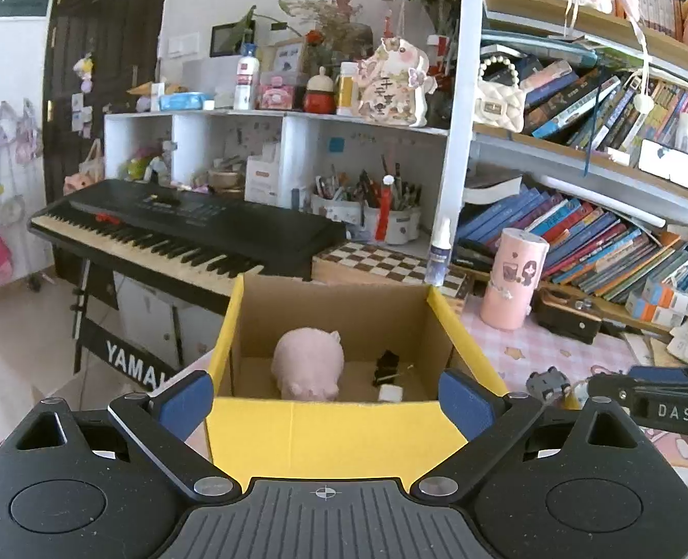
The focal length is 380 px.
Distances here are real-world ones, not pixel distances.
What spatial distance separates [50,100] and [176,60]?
1.224 metres

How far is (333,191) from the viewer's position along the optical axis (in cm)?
98.8

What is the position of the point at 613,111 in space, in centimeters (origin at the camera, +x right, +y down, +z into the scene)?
(55.9, -34.4, 58.7)

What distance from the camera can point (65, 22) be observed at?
1375 mm

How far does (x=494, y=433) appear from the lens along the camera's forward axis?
7.6cm

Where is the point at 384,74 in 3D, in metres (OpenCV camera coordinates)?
(0.082, -0.399, 0.669)

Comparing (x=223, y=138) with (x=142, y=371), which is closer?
(x=142, y=371)

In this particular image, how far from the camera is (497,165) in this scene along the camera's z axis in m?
0.889

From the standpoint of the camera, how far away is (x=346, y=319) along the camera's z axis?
1.536 ft

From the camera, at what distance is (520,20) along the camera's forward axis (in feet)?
1.997

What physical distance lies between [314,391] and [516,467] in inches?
12.24

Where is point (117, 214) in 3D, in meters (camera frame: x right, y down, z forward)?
(-0.602, -0.175, 0.883)

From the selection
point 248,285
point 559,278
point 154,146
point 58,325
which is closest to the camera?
point 248,285

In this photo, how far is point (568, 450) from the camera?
0.064 meters

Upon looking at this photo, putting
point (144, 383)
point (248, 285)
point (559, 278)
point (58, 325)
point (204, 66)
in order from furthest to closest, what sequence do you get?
1. point (58, 325)
2. point (204, 66)
3. point (144, 383)
4. point (559, 278)
5. point (248, 285)

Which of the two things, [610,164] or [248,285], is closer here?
[248,285]

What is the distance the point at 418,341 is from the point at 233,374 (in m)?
0.240

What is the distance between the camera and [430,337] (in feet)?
1.493

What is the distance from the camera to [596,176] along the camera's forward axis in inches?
27.75

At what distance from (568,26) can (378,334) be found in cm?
66.3

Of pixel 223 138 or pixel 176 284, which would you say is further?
pixel 223 138

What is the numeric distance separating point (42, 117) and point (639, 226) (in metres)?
2.825

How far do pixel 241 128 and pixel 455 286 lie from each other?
910mm
